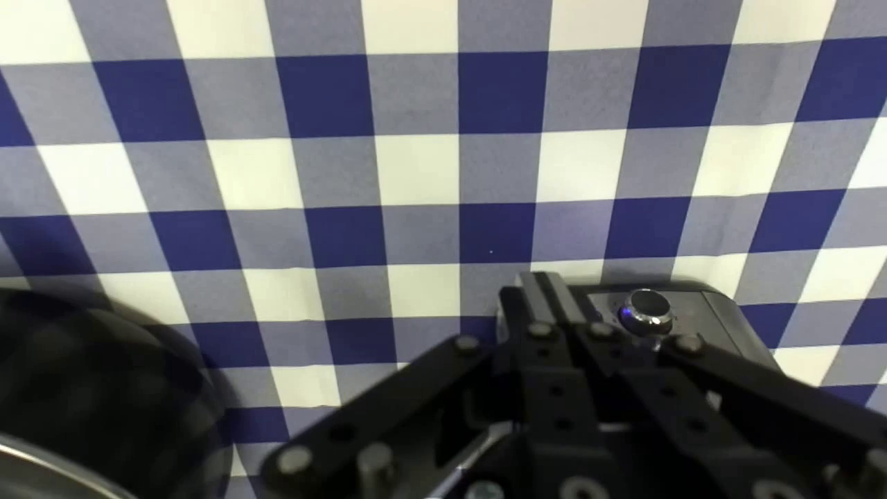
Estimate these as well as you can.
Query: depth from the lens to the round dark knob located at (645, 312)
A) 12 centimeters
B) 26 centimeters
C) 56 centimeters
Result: B
